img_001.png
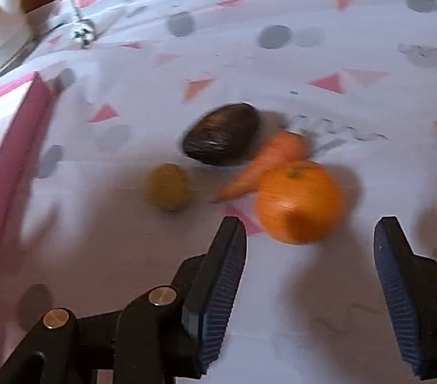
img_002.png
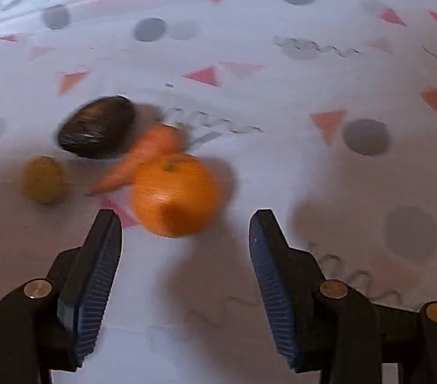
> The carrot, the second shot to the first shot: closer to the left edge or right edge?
right edge
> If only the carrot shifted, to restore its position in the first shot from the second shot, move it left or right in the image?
right
